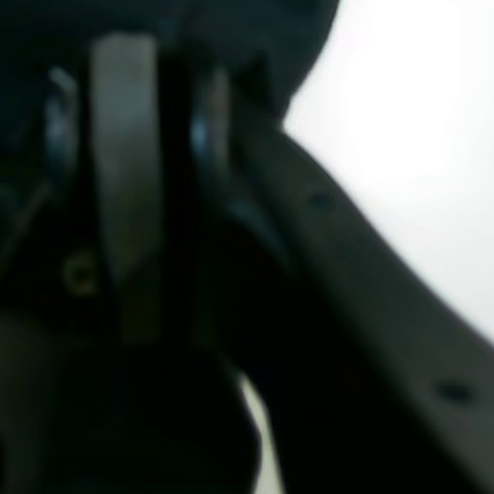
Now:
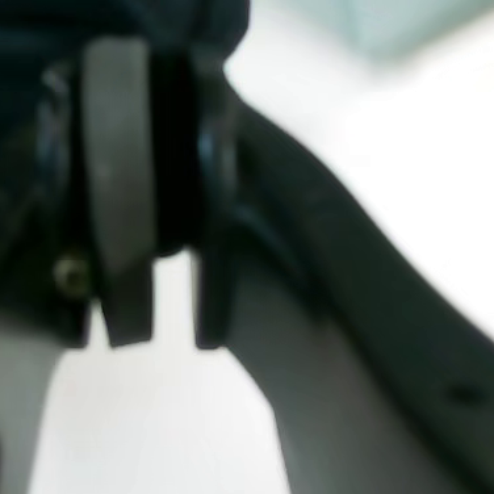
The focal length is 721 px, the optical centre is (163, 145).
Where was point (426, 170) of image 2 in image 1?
out of view
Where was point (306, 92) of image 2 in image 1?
out of view
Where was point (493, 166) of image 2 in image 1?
out of view
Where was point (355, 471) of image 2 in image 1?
on the gripper
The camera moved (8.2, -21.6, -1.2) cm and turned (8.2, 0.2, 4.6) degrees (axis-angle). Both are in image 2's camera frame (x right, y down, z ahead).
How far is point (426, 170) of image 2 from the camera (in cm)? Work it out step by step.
Same point in image 1: out of view, so can't triangulate
Depth ≈ 27.7 cm
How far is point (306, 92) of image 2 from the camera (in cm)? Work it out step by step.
Same point in image 1: out of view, so can't triangulate
Depth ≈ 27.2 cm
